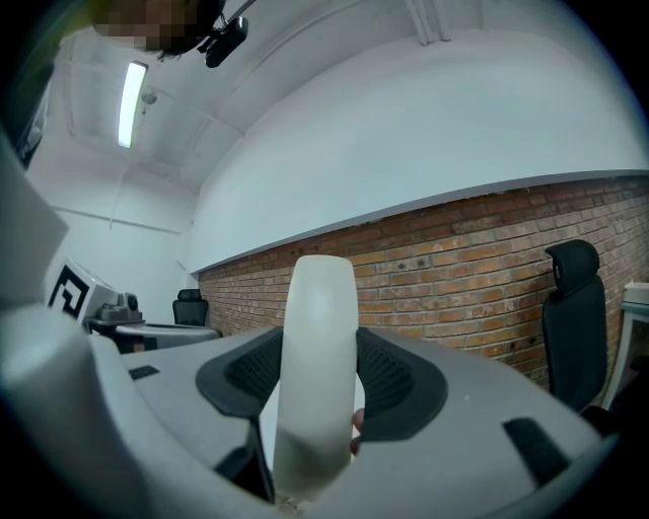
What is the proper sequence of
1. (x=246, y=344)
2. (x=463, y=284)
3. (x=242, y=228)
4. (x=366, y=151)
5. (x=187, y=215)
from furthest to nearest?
(x=187, y=215)
(x=242, y=228)
(x=366, y=151)
(x=463, y=284)
(x=246, y=344)

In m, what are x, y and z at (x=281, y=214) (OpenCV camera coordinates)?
(-0.258, -0.250, 0.890)

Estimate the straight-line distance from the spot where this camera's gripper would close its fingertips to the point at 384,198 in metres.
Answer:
0.596

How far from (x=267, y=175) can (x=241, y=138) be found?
4.187ft

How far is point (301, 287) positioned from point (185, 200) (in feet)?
11.519

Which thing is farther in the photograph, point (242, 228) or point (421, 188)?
point (242, 228)

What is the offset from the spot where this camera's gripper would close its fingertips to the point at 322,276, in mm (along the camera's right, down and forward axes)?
(6, -38, 3)

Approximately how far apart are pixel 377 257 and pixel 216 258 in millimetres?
1535

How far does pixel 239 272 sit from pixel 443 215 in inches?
62.12

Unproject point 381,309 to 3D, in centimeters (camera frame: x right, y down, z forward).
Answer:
(26.2, 24.7, 65.2)

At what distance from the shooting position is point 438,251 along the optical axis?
55.2 cm

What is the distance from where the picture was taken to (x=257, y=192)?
109.1cm

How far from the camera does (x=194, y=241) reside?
206.7cm

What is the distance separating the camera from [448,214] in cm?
53.7

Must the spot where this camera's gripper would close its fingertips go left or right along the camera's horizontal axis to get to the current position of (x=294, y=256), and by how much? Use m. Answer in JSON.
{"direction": "left", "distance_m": 0.184}

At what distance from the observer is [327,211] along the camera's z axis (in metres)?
0.711

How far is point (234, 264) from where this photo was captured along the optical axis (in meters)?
1.432

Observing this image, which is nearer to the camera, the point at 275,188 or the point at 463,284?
the point at 463,284

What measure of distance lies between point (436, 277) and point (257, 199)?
1.224 m

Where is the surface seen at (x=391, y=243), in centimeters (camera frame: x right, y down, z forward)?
(31.0, -5.4, 66.5)

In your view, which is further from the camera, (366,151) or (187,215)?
(187,215)

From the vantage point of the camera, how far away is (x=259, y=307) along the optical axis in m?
1.126

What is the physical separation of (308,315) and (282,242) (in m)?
0.857

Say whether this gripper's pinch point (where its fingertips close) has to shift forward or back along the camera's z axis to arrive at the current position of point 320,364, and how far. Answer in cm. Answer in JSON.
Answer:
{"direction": "back", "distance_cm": 2.6}

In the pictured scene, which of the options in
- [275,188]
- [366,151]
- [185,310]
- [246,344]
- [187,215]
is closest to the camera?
[246,344]

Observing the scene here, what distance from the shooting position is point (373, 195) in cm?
59.4

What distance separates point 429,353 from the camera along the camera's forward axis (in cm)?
5.2
